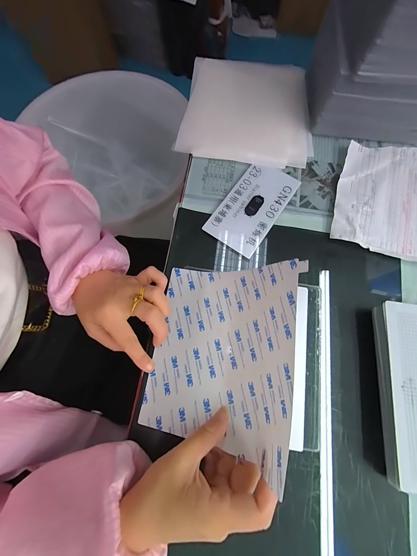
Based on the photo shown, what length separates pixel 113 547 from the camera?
0.594 feet

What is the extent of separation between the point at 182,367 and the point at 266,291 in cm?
13.1

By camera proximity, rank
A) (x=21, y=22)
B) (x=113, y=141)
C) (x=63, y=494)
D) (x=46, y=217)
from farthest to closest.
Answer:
(x=21, y=22) > (x=113, y=141) > (x=46, y=217) > (x=63, y=494)

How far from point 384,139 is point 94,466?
585 millimetres

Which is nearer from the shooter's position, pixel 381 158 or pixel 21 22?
pixel 381 158

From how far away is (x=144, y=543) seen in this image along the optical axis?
20.0 centimetres

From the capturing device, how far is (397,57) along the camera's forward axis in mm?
245

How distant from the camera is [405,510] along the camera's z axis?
0.25 meters

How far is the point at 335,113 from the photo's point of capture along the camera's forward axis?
0.33 m

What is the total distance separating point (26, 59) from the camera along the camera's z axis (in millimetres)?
1223

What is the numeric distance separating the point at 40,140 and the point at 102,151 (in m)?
0.53

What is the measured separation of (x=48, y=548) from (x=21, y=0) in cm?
184.8

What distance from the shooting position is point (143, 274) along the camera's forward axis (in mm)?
279

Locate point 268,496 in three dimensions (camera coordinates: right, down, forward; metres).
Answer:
(0.046, 0.163, 0.184)

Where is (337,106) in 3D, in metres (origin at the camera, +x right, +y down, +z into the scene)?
(0.187, -0.251, 0.315)

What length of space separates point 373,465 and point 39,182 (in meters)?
0.53

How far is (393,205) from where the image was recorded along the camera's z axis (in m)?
0.33

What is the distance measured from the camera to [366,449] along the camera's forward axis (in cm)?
27.2

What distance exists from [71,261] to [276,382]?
0.859ft

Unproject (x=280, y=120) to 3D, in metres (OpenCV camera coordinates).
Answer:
(0.122, -0.269, 0.372)

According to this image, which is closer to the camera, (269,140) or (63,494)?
(63,494)

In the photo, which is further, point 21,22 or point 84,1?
point 21,22

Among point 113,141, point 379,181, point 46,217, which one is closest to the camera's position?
point 46,217
